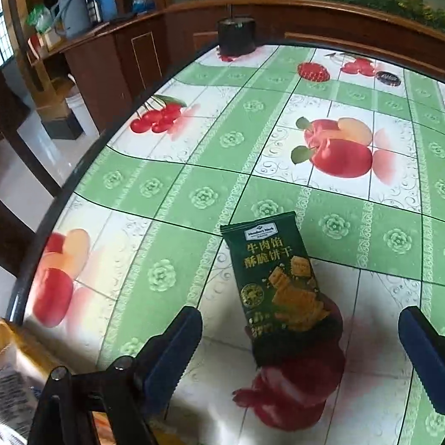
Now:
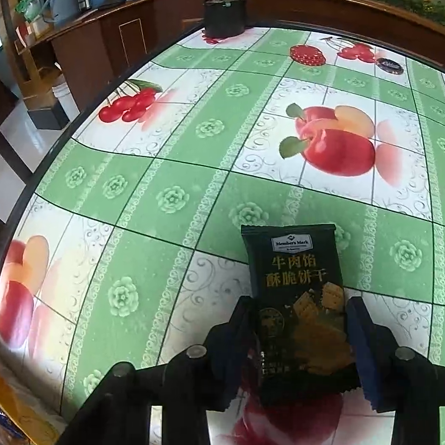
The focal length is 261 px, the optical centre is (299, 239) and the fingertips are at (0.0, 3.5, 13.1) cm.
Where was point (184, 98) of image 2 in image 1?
[207, 112]
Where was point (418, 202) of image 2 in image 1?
[409, 198]
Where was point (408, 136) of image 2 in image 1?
[402, 142]
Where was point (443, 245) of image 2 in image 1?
[432, 233]
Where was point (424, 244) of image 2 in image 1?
[414, 232]
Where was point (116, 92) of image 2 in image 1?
[144, 106]
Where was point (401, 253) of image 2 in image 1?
[393, 239]
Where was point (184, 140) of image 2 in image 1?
[210, 149]
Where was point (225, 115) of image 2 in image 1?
[244, 128]
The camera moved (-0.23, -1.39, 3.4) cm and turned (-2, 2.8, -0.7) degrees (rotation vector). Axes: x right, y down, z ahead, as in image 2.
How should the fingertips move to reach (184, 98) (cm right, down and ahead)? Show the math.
Match in image 1: (207, 112)
Lens distortion: too large to triangulate
Estimated depth ≈ 19.1 cm
Right of the camera ≈ -10.2 cm
Down from the camera ≈ -12.5 cm
From the fingertips = (right, down, depth) - fingertips = (-10.2, -12.5, 19.1) - (0.0, 3.5, 13.1) = (-10.2, -16.0, 6.0) cm
Between the fingers? no
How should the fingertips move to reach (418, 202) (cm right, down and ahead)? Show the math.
Match in image 1: (409, 198)
Lens distortion: large, but it mostly cancels out here
Corrected for the turn = (409, 198) rotated by (2, -2.8, 0.7) degrees = (395, 191)
Parallax in x = 395 - 418 = -23 px
Pixels from centre = 395 - 299 = 96 px
Depth = (focal length · move right - pixels from centre · move ahead) / parallax = (261 · (-0.23) - 96 · 3.4) / (-23) = (-60.03 - 326.4) / (-23) = -386.43 / (-23) = 16.8 cm
Right of the camera ≈ 8.3 cm
Down from the camera ≈ -2.6 cm
From the fingertips = (right, down, depth) - fingertips = (8.3, -2.6, 16.8) - (0.0, 3.5, 13.1) = (8.3, -6.1, 3.7) cm
Between the fingers? no
